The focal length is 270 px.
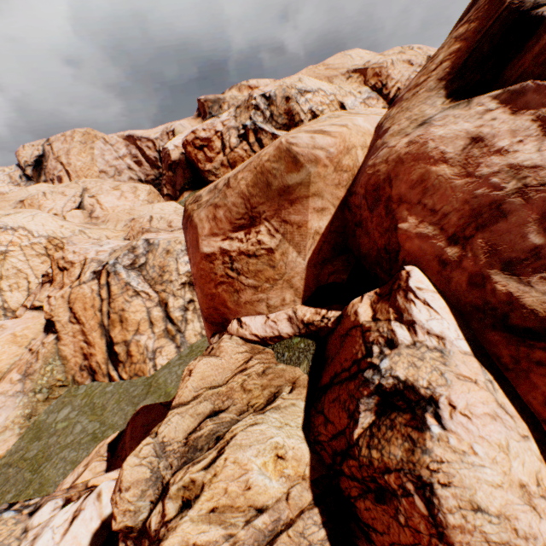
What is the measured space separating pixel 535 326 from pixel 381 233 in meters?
1.70

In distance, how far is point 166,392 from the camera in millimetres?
15008

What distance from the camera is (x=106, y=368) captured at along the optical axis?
18.3 m

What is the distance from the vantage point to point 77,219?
151ft

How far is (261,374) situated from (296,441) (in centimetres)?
104

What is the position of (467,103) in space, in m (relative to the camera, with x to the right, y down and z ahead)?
(2.10, -1.82, 2.94)

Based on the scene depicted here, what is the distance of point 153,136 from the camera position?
7288 centimetres

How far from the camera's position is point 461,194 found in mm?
2732

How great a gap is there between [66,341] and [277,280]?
21235 millimetres

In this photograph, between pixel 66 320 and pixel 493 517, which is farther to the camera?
pixel 66 320

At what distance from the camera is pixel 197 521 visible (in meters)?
2.69

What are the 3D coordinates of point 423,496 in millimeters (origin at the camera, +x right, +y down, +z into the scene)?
(1104, 1636, 2002)

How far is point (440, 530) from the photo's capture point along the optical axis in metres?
1.93

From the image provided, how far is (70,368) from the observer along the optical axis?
751 inches

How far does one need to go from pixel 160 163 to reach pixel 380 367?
273ft

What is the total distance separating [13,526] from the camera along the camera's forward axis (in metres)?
5.81

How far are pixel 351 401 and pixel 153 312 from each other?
17867 mm

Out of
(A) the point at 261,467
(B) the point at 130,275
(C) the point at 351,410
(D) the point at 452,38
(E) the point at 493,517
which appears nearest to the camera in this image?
(E) the point at 493,517

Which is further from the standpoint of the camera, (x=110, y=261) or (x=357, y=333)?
(x=110, y=261)

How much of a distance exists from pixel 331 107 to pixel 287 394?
63353 mm

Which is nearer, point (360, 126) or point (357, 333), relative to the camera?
point (357, 333)

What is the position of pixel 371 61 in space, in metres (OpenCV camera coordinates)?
(22.08, -47.32, 61.19)

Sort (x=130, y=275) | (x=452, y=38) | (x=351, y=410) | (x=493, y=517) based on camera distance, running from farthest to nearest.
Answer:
(x=130, y=275)
(x=452, y=38)
(x=351, y=410)
(x=493, y=517)
